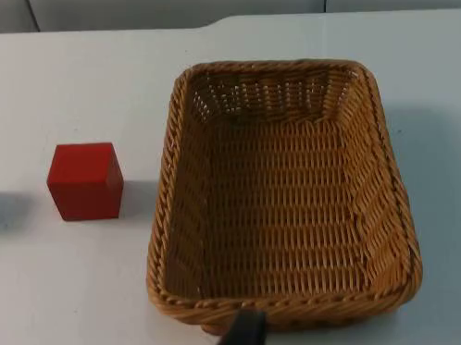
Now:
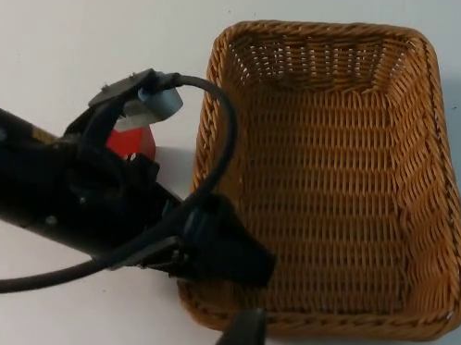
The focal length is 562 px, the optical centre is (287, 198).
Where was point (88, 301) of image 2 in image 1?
[59, 319]
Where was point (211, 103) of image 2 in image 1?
[174, 129]
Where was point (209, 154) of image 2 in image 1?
[173, 171]
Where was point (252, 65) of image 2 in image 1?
[211, 102]
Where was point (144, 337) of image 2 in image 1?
out of view
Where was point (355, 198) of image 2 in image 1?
[313, 209]
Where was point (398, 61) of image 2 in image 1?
[343, 90]
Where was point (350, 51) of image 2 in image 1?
[300, 84]
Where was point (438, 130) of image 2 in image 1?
[382, 138]
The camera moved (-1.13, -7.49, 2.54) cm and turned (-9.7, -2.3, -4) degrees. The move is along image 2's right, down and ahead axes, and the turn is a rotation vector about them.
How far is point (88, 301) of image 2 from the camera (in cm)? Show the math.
In image 1: (59, 319)
Lens distortion: small
Corrected for the turn = (59, 319) rotated by (9.7, 2.3, 4) degrees = (85, 206)
Shift in y = 206 - 301 = -95 px
Pixels from centre = 206 - 198 = 8 px
Depth = (focal length × move down - pixels from centre × move ahead) / shift = (562 × (-7.49) - 8 × 2.54) / (-95) = (-4209.38 - 20.32) / (-95) = -4229.7 / (-95) = 44.5 cm
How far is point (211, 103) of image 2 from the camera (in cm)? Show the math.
In image 1: (174, 129)
Lens distortion: small
Corrected for the turn = (174, 129) rotated by (9.7, 2.3, 4) degrees = (202, 23)
Shift in y = 23 - 103 = -80 px
Pixels from centre = 23 - 198 = -175 px
Depth = (focal length × move down - pixels from centre × move ahead) / shift = (562 × (-7.49) - (-175) × 2.54) / (-80) = (-4209.38 - (-444.5)) / (-80) = -3764.88 / (-80) = 47.1 cm
